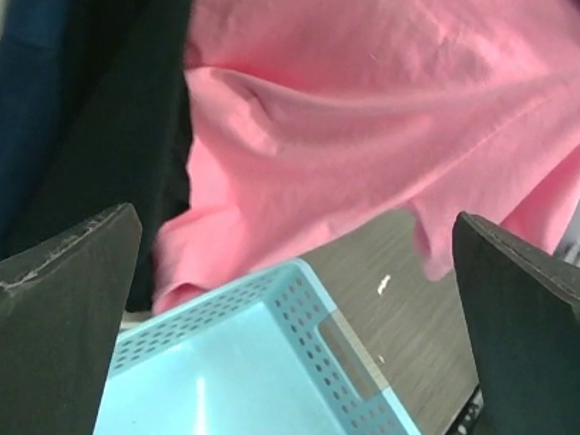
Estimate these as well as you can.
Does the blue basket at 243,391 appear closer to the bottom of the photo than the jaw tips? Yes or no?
Yes.

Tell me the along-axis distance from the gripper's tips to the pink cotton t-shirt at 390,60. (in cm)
About 24.9cm, forward only.

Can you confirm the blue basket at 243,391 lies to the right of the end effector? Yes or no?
No

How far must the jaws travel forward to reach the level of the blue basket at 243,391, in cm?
Around 7.6cm forward.

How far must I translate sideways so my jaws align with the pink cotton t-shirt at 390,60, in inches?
Looks like 2.7in right.

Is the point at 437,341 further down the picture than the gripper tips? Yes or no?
Yes.

